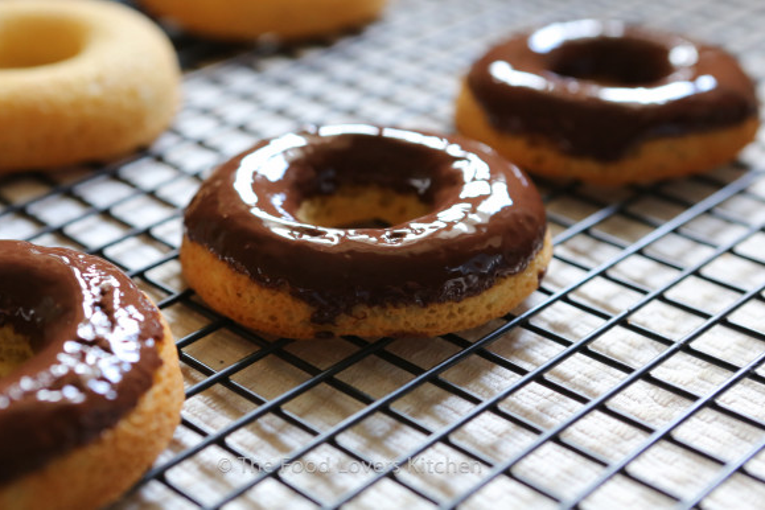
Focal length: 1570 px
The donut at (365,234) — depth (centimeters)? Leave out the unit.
33.0
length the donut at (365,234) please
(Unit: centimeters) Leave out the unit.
7.8
